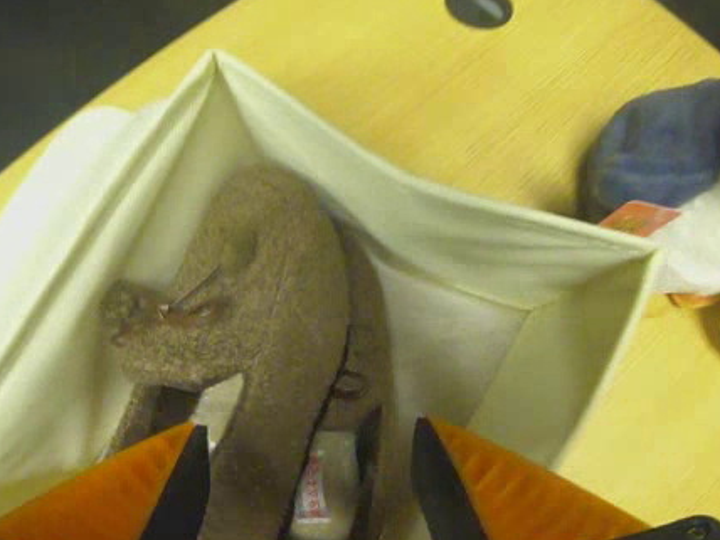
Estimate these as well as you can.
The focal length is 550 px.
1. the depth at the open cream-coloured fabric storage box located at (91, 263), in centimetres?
Approx. 19.6 centimetres.
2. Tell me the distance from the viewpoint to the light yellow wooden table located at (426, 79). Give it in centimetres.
Approx. 38.1 centimetres.
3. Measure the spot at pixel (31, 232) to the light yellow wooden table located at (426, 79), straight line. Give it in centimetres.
Approx. 33.0 centimetres.
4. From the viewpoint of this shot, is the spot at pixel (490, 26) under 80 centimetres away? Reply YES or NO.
YES.
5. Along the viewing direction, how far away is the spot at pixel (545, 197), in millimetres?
Approx. 351 millimetres.
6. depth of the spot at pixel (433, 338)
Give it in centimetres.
Approx. 33.2 centimetres.
